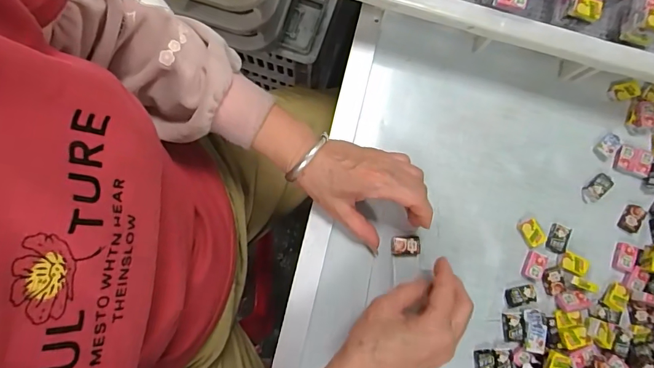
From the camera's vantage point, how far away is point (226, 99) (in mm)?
349

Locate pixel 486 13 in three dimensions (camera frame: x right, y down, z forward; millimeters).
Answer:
(143, -153, 373)

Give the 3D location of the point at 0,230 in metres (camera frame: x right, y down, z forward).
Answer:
(-0.141, 0.020, 0.180)

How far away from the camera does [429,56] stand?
1.442 ft

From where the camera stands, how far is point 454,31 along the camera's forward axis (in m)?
0.442

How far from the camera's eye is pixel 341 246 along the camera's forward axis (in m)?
0.404

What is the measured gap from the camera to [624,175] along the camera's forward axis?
42.5 cm

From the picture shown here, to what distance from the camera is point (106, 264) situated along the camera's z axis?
228 mm

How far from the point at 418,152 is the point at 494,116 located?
0.092m

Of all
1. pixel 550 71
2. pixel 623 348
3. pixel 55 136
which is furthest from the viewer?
pixel 550 71

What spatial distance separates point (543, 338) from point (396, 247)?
6.25 inches

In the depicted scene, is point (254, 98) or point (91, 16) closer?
point (91, 16)

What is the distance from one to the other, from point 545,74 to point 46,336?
1.571 feet

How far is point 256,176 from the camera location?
0.499 m

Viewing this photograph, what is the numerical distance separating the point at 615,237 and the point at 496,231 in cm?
12.0

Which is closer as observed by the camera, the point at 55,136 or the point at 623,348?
the point at 55,136

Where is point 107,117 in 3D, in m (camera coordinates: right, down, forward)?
(-0.118, -0.036, 0.225)

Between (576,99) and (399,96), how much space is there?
0.188 m

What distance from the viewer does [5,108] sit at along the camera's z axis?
0.178 meters

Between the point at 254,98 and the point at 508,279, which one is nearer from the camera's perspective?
the point at 254,98

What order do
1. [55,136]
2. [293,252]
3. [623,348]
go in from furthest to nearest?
[293,252] > [623,348] > [55,136]

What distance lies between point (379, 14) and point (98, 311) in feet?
1.217

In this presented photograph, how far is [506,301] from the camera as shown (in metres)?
0.407
